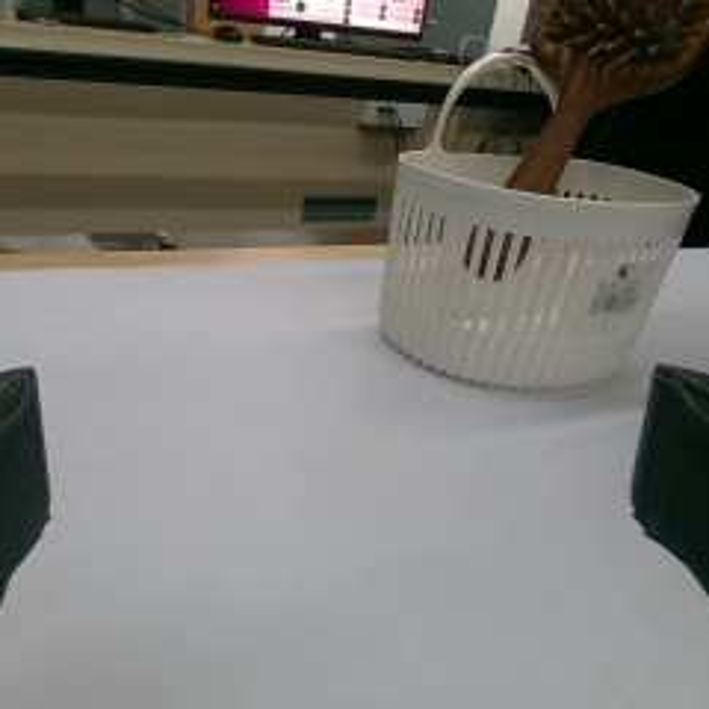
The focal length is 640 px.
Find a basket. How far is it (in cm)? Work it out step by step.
Pixel: (524, 276)
Opposite edges: (398, 176), (657, 292)
Span in the image = √((657 − 398)² + (292 − 176)²) = 284 px
True span ≈ 14.4 cm
Distance from the camera = focal length × true span ÷ span in the image = 640 × 14.4 ÷ 284 = 32.5 cm
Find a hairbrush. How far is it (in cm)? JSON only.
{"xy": [615, 48], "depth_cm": 32.2}
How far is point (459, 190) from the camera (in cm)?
29.5
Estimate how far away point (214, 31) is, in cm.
150.8
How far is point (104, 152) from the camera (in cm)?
138.1
